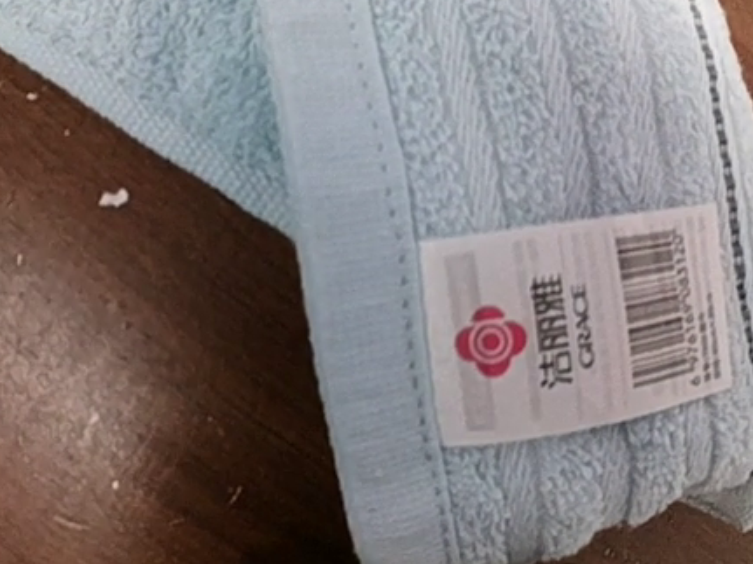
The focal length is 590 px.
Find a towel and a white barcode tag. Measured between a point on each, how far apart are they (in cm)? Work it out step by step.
Towel: at (407, 58), depth ≈ 7.8 cm
White barcode tag: at (589, 323), depth ≈ 7.9 cm
Difference across the image ≈ 4.4 cm
Depth difference = 7.9 − 7.8 = 0.1 cm
Total distance = √(difference across the image² + depth difference²) = √(4.4² + 0.1²) = 4.4 cm
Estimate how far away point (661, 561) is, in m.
0.111
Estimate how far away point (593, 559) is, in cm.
10.7
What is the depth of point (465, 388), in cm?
7.9
